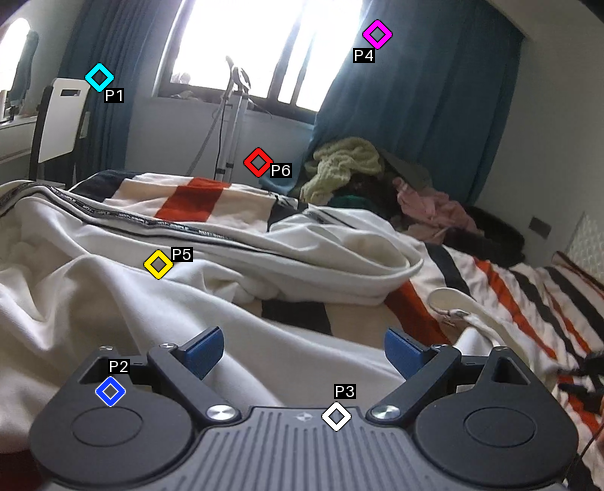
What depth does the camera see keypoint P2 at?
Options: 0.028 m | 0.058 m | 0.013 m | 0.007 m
0.058 m
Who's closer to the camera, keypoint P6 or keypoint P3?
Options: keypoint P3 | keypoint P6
keypoint P3
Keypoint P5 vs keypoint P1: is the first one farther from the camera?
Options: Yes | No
No
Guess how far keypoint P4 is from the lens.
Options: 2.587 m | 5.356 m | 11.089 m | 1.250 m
1.250 m
